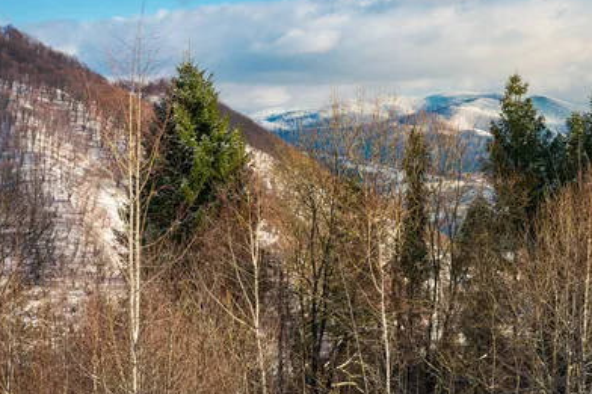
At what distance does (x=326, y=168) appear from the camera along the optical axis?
70.5 ft

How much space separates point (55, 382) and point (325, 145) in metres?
10.9

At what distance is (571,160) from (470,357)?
33.4 feet

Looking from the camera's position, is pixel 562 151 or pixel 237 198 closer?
pixel 237 198

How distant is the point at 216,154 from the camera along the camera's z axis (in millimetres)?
24685

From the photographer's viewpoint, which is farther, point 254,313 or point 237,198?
point 237,198

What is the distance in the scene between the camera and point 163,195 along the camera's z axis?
24189mm

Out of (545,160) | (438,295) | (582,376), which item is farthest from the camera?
(545,160)

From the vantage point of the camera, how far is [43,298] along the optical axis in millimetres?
22847

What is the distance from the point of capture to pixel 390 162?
71.1ft

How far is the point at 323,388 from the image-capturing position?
2003 cm

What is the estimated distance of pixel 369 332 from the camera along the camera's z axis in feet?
71.8

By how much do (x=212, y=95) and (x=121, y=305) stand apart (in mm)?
9086

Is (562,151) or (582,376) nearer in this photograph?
(582,376)

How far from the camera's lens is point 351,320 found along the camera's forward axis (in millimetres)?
20718

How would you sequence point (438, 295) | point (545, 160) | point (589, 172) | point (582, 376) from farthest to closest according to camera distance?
point (545, 160) > point (438, 295) > point (589, 172) > point (582, 376)

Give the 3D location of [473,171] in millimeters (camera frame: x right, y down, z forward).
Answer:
(7059, -1019, 26234)

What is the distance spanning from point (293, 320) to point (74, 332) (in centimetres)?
741

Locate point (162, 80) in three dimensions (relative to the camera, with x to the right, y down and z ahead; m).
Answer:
(-2.58, -2.25, 12.91)

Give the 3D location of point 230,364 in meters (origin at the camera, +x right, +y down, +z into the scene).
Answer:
(-1.89, 4.84, 19.74)

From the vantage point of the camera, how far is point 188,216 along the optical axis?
79.3 feet

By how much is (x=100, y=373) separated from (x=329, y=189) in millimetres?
9080

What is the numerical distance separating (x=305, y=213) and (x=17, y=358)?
372 inches
